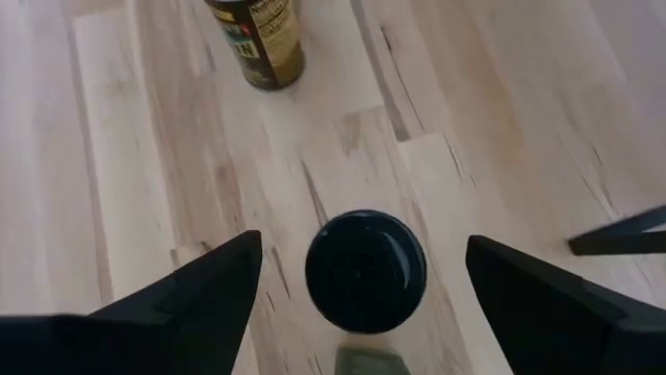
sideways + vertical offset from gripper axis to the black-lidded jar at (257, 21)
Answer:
left: 5.2 centimetres, up: 7.8 centimetres
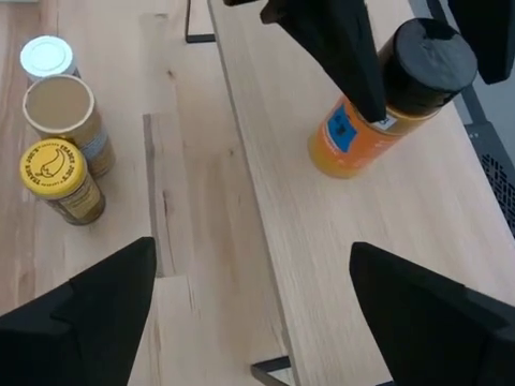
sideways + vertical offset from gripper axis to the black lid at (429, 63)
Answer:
right: 8.8 centimetres, up: 5.7 centimetres
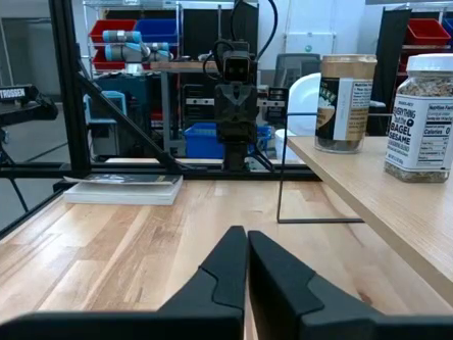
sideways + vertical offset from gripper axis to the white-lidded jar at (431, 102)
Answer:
right: 16.4 centimetres, up: 2.6 centimetres
